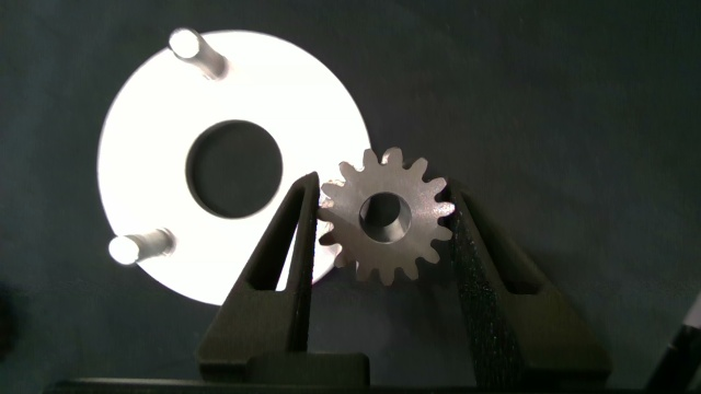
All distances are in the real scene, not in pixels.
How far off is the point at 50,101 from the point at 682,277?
340 millimetres

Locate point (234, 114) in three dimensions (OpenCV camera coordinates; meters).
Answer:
(-0.056, -0.040, 0.172)

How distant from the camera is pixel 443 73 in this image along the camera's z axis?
18.1cm

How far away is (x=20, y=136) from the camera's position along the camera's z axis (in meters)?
0.183

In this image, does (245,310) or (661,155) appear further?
(661,155)

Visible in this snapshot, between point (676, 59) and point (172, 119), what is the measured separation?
255 mm

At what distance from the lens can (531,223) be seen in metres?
0.183

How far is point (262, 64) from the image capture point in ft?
0.559

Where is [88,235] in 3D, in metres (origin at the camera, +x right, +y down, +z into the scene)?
(-0.136, 0.020, 0.183)

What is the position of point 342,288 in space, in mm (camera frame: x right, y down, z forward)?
(-4, 47, 183)

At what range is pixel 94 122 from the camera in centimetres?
18.2

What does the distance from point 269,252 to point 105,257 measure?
0.475 feet

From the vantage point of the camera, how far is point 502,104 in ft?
0.595

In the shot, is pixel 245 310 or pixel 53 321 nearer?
pixel 245 310

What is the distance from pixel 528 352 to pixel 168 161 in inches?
6.64

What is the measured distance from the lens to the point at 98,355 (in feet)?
0.605

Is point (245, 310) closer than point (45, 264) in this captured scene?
Yes

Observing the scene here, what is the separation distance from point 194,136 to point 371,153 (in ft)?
0.351

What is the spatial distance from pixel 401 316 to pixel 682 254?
149mm

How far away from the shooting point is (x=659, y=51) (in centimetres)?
18.1

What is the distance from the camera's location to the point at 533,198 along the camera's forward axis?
7.18 inches
